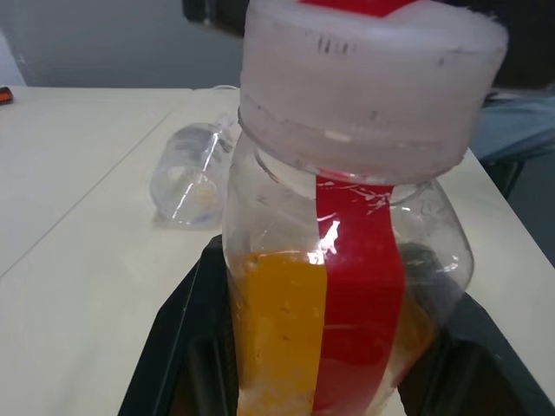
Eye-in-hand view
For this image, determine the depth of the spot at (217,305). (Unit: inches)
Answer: approx. 2.5 inches
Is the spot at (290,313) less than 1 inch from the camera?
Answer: no
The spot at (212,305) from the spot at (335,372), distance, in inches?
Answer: approx. 1.0 inches
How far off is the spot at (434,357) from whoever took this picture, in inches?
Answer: approx. 2.5 inches
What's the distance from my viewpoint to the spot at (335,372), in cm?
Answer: approx. 6.3 centimeters
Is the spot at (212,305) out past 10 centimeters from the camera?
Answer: no
